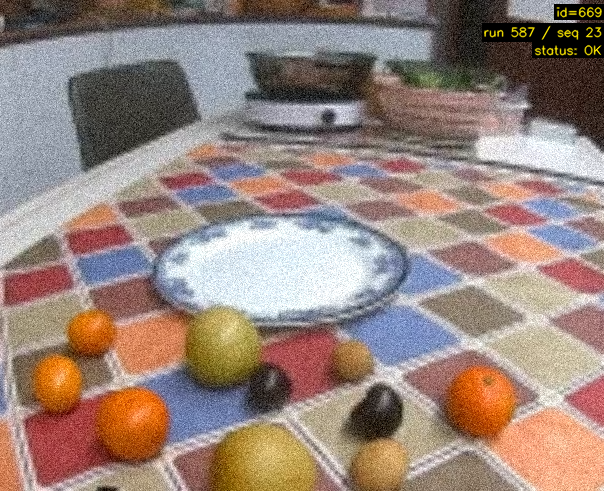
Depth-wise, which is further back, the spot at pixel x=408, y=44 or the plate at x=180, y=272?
spot at pixel x=408, y=44
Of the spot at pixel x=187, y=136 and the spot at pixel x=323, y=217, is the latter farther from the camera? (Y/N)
N
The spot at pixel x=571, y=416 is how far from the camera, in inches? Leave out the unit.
11.8
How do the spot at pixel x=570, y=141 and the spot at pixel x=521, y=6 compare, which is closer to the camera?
spot at pixel x=570, y=141
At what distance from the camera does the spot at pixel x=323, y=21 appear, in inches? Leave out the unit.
81.7
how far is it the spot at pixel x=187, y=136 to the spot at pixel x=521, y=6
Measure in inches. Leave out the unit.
76.3
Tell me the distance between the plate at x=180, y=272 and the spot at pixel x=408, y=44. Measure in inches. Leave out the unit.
72.7
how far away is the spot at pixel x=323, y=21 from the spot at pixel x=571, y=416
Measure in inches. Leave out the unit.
80.4
